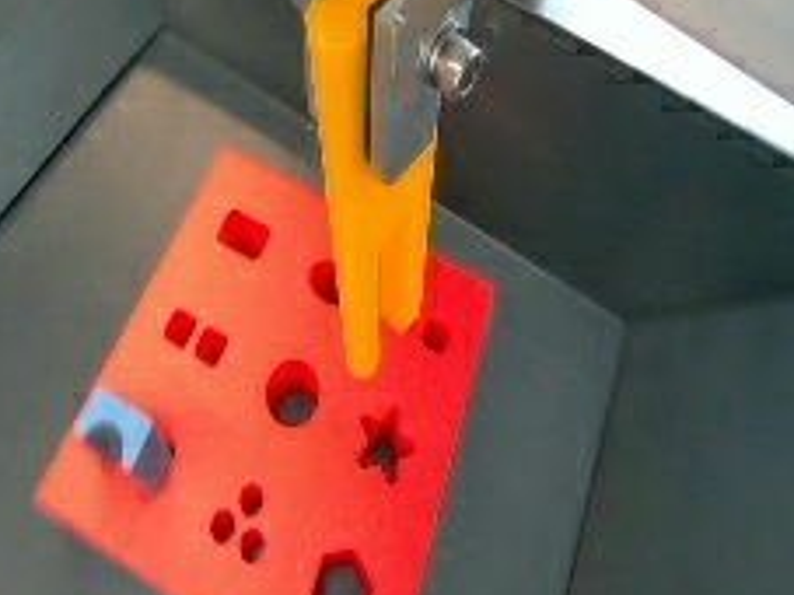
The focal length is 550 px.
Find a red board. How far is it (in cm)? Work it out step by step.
Location: (253, 526)
Opposite edges: (120, 340), (439, 507)
Span in the image = √((439 - 120)² + (507 - 340)²) = 360 px
True span ≈ 22.8 cm
Distance from the camera = focal length × true span / span in the image = 550 × 22.8 / 360 = 34.8 cm
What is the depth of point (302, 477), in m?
0.34
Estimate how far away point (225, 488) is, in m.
0.34
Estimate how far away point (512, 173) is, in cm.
44.6
